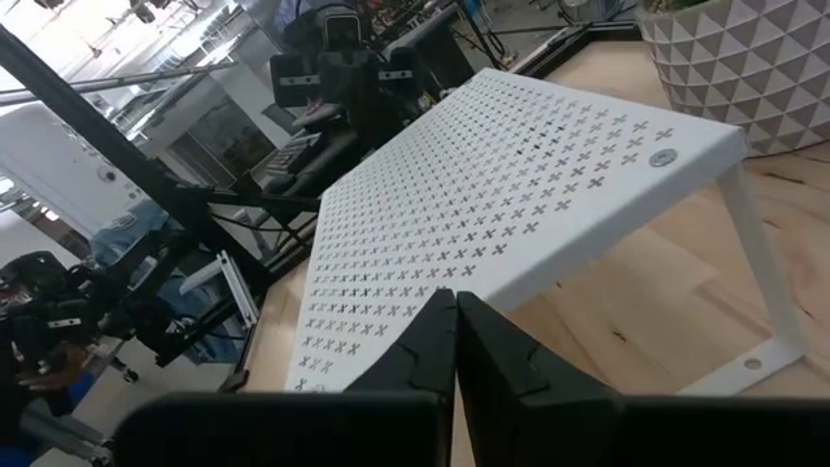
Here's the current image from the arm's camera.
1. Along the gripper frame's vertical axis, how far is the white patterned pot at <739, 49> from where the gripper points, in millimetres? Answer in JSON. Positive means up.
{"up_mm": 73}
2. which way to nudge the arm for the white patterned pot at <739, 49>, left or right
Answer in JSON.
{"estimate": "right"}
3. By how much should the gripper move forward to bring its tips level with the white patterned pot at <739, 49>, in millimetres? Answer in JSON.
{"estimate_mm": 195}
